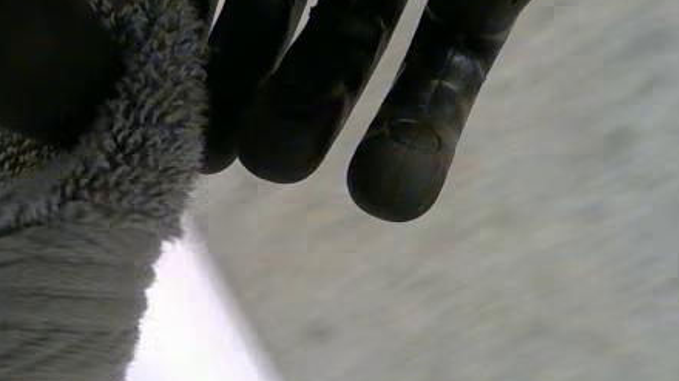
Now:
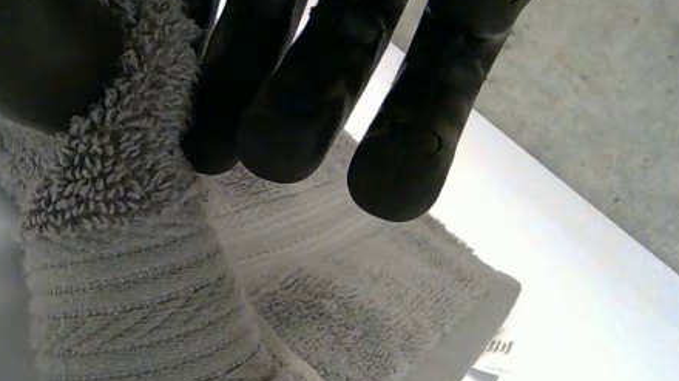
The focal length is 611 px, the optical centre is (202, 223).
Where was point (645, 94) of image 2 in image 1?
out of view
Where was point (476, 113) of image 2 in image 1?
out of view
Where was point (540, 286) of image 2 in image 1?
out of view
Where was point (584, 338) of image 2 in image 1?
out of view
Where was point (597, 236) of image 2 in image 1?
out of view
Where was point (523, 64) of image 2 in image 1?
[326, 365]
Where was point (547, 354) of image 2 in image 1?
out of view
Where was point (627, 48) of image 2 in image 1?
out of view
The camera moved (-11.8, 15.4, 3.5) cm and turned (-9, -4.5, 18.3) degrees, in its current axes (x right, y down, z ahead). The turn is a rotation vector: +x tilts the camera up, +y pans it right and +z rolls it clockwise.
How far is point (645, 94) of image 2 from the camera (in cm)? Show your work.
Match in image 1: out of view, so can't triangulate
Depth ≈ 56.0 cm
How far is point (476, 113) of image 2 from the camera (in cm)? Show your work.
Match in image 1: out of view, so can't triangulate
Depth ≈ 63.4 cm
